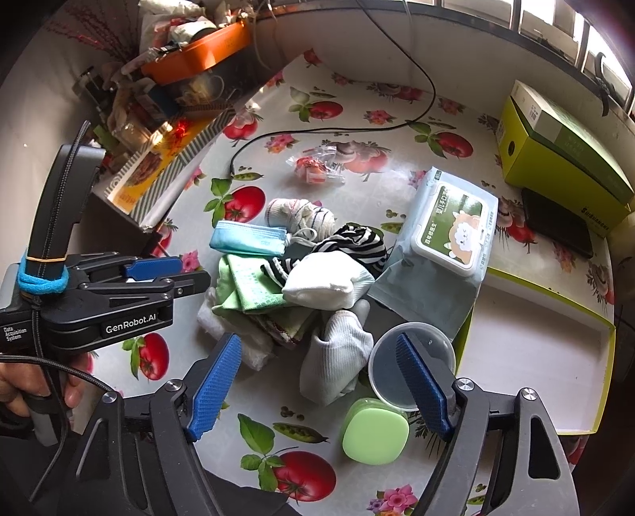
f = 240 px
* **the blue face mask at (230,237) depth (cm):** 25.4
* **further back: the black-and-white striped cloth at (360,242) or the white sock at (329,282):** black-and-white striped cloth
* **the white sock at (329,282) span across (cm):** 6.1
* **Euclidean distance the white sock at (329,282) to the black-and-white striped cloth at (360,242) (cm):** 6.4
